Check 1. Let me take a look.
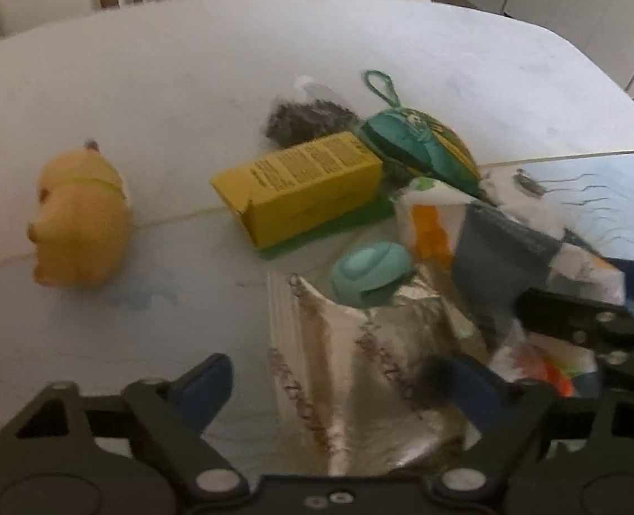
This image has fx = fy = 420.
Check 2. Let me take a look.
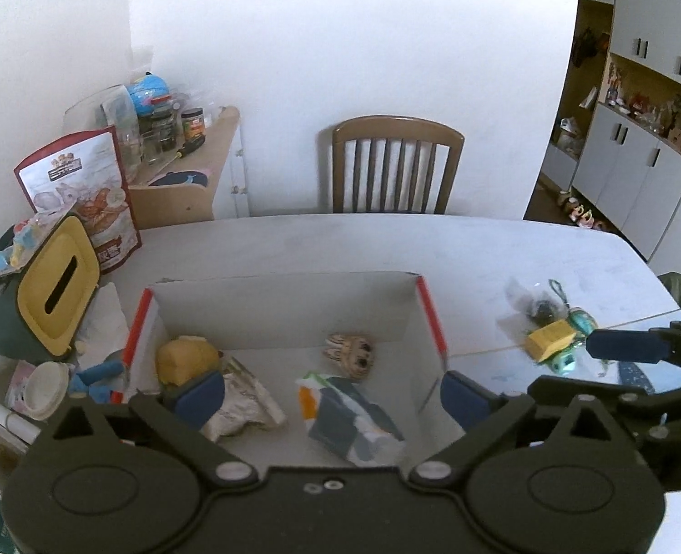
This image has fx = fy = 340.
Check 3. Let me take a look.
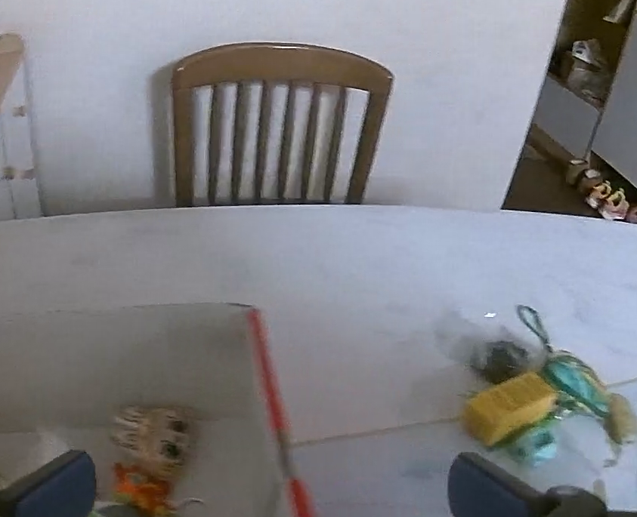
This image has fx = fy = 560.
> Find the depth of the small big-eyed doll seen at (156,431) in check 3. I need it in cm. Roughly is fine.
32
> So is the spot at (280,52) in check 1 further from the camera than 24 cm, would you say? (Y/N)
Y
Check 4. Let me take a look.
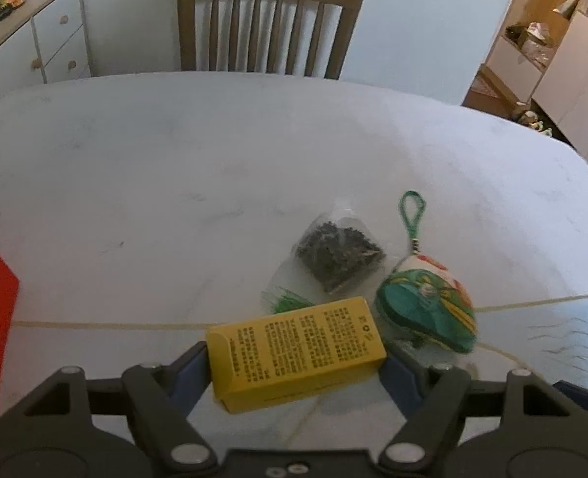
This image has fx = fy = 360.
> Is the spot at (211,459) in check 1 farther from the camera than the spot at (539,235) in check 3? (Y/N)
N
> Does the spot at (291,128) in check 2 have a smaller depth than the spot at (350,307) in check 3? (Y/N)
N
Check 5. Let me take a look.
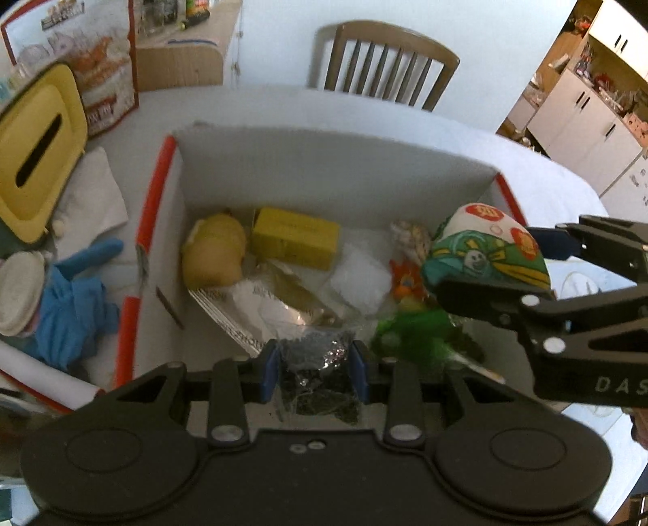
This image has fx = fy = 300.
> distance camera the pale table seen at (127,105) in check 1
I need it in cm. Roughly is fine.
26
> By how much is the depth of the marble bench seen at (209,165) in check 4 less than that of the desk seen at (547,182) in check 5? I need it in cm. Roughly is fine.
17
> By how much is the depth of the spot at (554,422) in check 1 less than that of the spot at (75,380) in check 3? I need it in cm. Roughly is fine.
25
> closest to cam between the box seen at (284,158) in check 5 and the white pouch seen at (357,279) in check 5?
box
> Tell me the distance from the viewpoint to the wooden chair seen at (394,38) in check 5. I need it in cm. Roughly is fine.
69
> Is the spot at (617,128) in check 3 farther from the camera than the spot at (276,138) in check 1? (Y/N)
Y
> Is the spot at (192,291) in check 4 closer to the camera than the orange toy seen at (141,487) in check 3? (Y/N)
Y
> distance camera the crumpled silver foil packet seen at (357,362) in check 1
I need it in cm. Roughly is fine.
12
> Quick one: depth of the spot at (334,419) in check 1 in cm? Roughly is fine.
12
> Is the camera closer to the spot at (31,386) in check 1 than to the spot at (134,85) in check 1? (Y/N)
Y
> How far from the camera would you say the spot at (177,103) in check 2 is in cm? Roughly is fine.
76
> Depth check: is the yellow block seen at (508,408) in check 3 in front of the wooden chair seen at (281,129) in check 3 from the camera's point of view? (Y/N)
Y
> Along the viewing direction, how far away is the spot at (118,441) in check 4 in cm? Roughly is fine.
6
